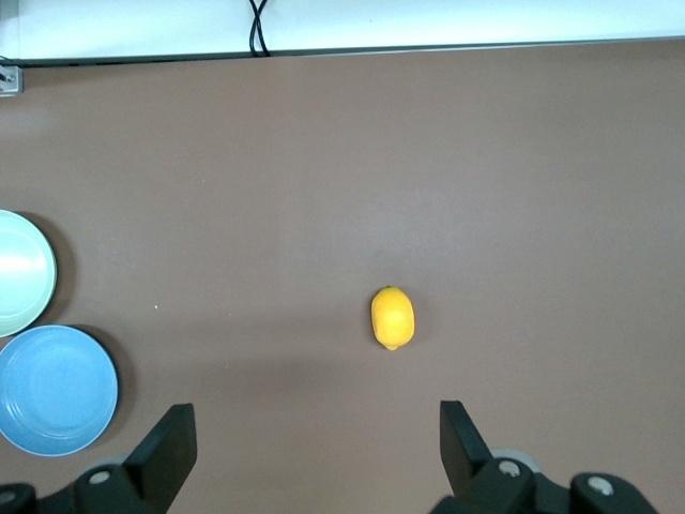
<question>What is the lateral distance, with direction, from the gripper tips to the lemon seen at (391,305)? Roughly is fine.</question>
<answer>The off-center distance of the lemon seen at (391,305) from the gripper centerline is 8 cm to the right.</answer>
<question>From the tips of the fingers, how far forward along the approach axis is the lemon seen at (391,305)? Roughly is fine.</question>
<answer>The remaining forward travel before the fingers are even with the lemon seen at (391,305) is 42 cm.</answer>
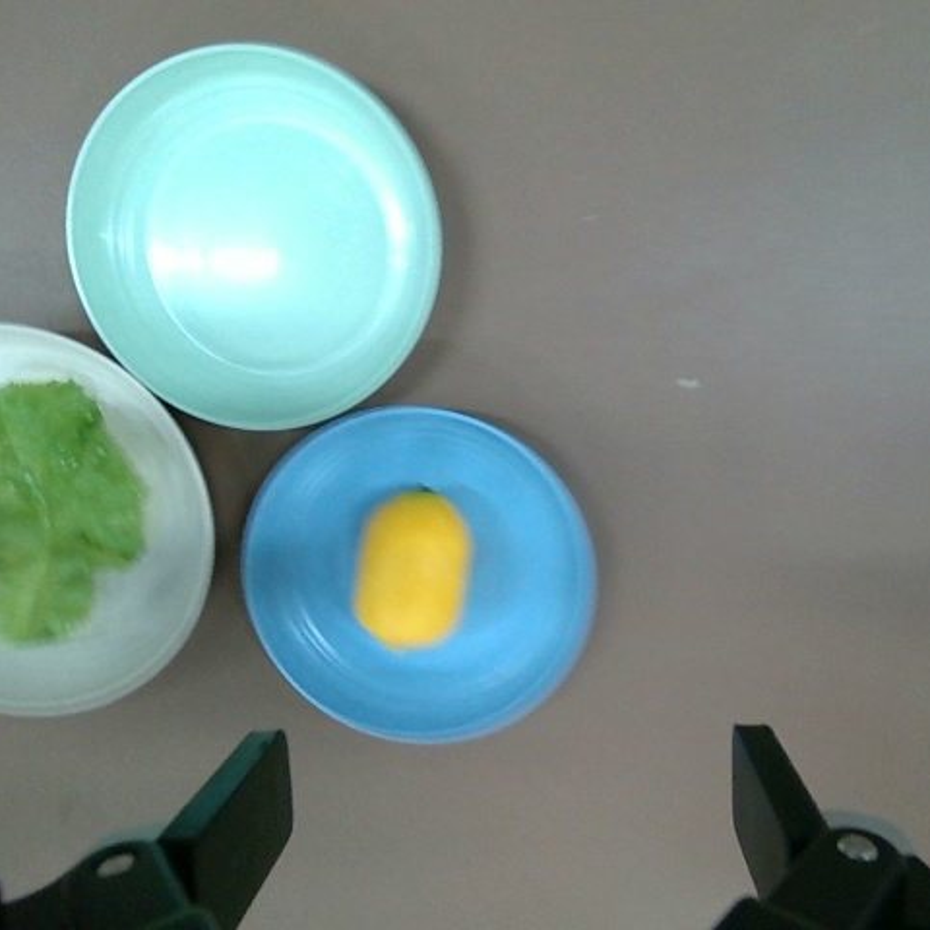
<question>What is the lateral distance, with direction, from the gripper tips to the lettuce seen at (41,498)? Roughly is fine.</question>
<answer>The off-center distance of the lettuce seen at (41,498) from the gripper centerline is 26 cm to the left.</answer>
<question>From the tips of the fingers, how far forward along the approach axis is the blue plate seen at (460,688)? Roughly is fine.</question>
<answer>The remaining forward travel before the fingers are even with the blue plate seen at (460,688) is 27 cm.</answer>
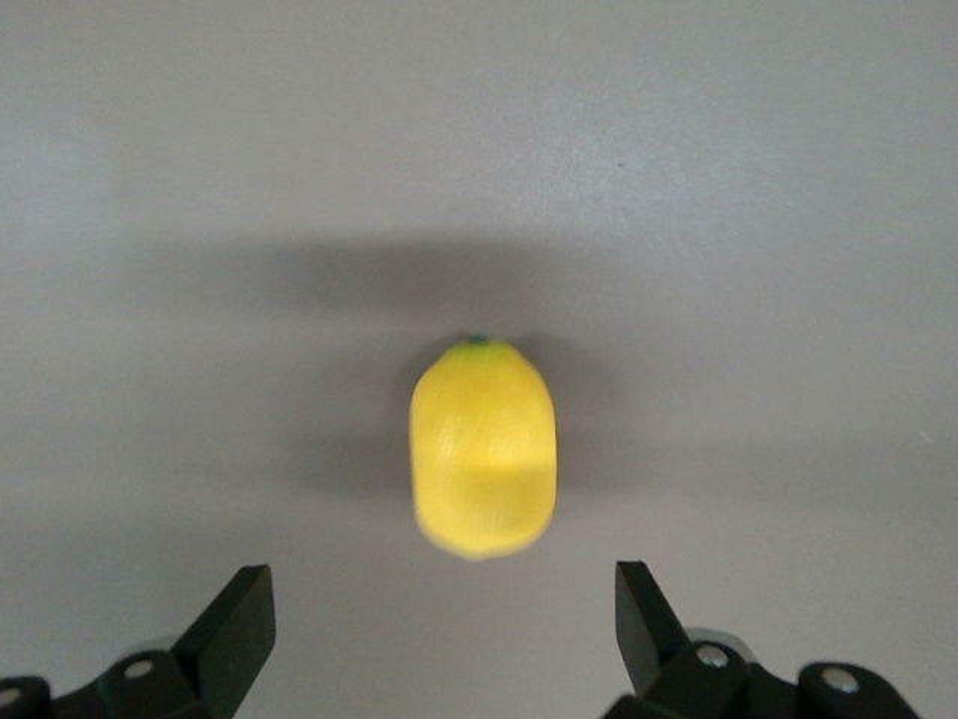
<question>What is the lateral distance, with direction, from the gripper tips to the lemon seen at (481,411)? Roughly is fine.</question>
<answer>The off-center distance of the lemon seen at (481,411) from the gripper centerline is 1 cm to the right.</answer>
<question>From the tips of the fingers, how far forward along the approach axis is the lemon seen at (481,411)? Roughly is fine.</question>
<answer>The remaining forward travel before the fingers are even with the lemon seen at (481,411) is 5 cm.</answer>
